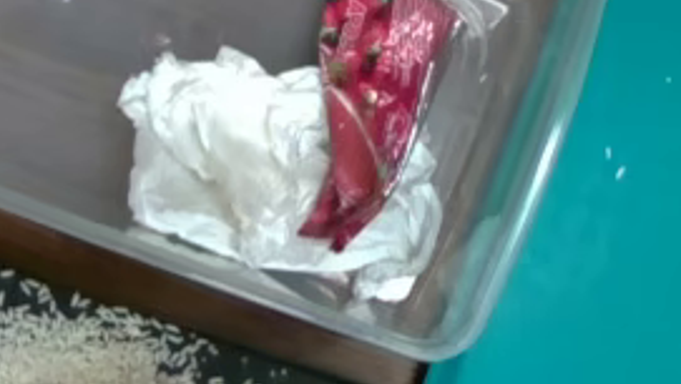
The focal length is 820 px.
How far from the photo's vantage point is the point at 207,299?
38.8 centimetres

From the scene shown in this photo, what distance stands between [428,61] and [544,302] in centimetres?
13.2

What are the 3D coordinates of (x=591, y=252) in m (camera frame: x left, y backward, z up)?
(-0.125, -0.396, -0.030)

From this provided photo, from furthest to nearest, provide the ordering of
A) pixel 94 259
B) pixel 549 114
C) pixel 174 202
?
pixel 94 259 > pixel 174 202 > pixel 549 114

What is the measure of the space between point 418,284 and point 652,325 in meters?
0.122

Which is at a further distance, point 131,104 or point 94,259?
point 94,259

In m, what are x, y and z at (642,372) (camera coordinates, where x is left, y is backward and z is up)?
(-0.150, -0.393, -0.090)

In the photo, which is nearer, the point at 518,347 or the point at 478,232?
the point at 478,232

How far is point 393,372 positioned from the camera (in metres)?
0.390

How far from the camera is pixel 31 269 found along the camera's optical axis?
385 mm

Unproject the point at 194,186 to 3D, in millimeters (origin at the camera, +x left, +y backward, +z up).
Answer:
(58, -341, 2)

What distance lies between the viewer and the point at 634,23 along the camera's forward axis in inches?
15.92

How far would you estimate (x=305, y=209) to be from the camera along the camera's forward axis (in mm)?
349

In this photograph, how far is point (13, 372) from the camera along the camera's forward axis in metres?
0.379

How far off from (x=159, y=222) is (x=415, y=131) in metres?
0.115

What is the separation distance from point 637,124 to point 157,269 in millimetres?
245

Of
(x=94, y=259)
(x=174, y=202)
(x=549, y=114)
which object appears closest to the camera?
(x=549, y=114)

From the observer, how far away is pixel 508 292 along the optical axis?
39.3 cm

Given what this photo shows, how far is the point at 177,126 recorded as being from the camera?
343mm

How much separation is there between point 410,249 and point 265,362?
0.087m

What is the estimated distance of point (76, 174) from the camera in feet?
1.275

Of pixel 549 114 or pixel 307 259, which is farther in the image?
pixel 307 259

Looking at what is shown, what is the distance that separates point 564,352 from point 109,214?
0.741ft
